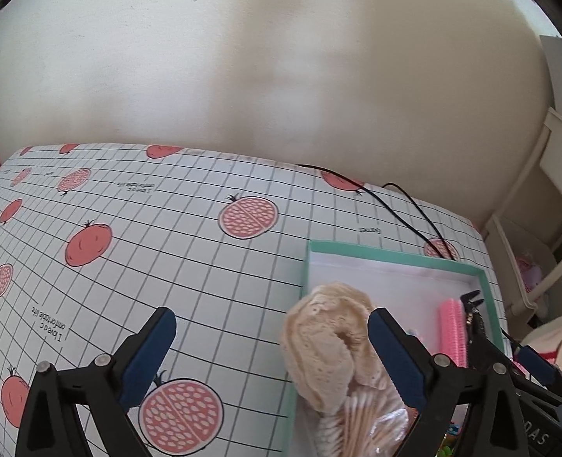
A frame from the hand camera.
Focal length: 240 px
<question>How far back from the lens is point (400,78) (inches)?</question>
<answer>approx. 10.9in</answer>
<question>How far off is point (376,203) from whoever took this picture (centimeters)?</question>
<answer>approx. 31.6cm</answer>
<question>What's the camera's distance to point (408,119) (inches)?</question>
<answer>approx. 12.6in</answer>
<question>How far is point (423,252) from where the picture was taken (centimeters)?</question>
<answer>approx. 26.6cm</answer>
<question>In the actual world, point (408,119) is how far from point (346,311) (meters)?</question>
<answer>approx. 0.329m</answer>
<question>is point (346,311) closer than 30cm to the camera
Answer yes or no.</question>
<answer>yes</answer>
